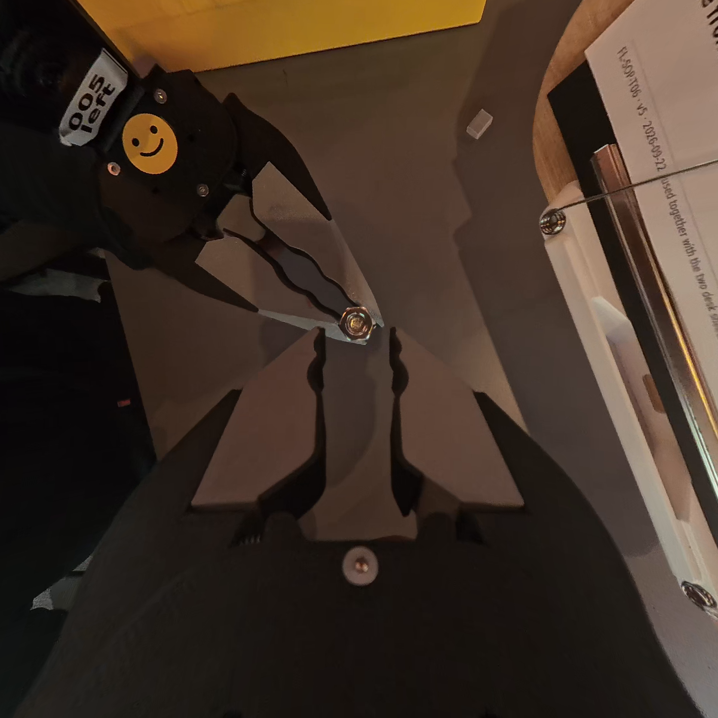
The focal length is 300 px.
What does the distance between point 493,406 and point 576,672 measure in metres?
0.058

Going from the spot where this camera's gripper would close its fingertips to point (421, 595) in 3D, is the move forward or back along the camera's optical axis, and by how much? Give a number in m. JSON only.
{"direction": "back", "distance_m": 0.107}

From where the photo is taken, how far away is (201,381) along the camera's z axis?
0.977ft

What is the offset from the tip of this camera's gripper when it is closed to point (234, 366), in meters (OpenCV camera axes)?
(-0.119, 0.021, 0.136)

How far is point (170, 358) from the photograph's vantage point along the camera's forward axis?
0.996 ft

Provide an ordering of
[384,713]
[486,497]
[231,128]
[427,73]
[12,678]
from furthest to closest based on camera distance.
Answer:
[12,678], [427,73], [231,128], [486,497], [384,713]

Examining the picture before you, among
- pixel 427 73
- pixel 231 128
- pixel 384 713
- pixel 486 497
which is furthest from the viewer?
pixel 427 73

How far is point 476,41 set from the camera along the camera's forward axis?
8.82 inches

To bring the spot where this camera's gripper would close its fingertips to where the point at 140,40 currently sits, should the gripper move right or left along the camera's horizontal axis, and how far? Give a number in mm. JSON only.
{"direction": "left", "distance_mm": 171}

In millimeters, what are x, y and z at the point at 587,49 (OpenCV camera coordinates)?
(93, -126, 123)

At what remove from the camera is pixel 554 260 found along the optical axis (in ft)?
0.479

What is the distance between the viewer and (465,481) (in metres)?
0.068

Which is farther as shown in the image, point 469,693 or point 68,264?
point 68,264

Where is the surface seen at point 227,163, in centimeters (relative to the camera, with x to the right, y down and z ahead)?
(-6.4, -9.5, 14.7)

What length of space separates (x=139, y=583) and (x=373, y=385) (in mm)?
218

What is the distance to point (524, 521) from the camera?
0.060 metres

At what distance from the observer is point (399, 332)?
128 mm

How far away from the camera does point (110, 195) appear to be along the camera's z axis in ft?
0.486

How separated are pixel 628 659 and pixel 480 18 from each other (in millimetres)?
341

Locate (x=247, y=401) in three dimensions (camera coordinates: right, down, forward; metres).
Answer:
(-0.033, 0.013, 0.090)

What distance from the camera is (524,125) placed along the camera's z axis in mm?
222

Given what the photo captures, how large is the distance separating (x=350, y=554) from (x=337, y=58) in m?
0.340

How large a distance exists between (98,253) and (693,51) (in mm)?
713

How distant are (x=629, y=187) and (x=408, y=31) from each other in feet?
0.715

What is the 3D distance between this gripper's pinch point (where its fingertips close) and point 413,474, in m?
0.093

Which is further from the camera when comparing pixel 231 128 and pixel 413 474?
pixel 231 128
